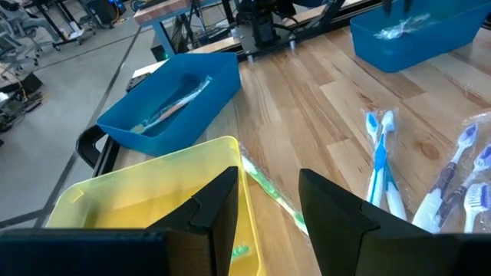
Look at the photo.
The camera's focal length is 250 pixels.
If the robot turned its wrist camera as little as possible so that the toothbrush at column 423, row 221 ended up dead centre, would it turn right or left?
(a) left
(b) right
b

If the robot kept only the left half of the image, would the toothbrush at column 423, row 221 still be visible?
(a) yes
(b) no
b

